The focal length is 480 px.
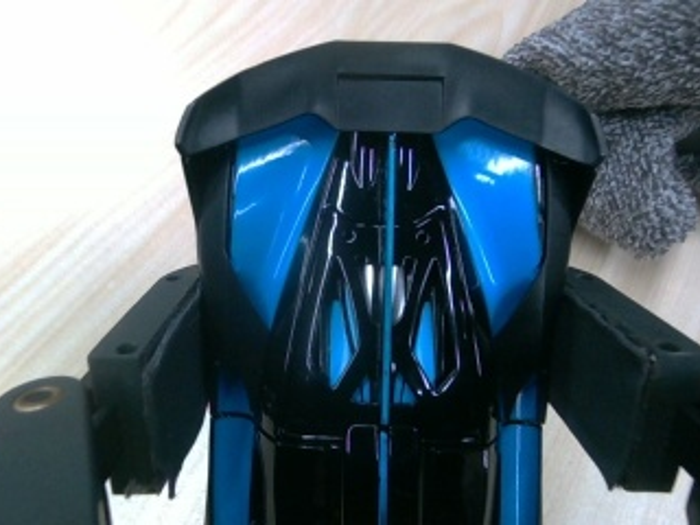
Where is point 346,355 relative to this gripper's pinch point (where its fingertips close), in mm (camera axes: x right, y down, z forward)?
(-5, 9, -35)

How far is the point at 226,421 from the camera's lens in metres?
0.079

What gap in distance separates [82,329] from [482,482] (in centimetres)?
13.6

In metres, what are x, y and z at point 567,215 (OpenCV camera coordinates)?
(0.036, -0.008, 0.080)

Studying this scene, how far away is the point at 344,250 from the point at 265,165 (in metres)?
0.019

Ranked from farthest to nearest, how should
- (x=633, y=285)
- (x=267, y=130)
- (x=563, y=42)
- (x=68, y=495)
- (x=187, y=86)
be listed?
(x=187, y=86) → (x=633, y=285) → (x=563, y=42) → (x=267, y=130) → (x=68, y=495)

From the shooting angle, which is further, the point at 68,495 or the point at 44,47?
the point at 44,47

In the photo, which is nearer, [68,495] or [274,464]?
[68,495]

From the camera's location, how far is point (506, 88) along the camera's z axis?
0.077m

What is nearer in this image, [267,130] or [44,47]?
[267,130]

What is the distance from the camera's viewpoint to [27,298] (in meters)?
0.158

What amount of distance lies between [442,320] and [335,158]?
0.103 ft

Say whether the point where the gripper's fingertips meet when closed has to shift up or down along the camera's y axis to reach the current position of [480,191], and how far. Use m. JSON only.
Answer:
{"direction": "up", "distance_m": 0.018}

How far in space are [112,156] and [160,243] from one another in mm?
49

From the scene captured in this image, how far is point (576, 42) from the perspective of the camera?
0.151 metres

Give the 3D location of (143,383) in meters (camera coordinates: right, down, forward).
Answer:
(-0.028, 0.017, 0.064)

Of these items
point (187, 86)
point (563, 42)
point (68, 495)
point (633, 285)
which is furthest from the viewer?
point (187, 86)

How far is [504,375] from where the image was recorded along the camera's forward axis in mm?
79

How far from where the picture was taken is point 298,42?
0.230 meters

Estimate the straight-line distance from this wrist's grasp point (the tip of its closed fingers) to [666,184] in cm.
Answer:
11.5

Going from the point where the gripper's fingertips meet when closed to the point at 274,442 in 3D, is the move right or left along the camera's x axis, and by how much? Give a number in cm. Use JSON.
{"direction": "left", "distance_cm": 1.8}

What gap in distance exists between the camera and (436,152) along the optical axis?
0.077 meters

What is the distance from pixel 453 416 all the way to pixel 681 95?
0.434ft

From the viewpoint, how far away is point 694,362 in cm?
6.4

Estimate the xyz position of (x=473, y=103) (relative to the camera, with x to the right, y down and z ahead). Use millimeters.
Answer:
(20, -25, 76)

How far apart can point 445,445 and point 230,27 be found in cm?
22.5

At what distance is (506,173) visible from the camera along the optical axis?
0.254 ft
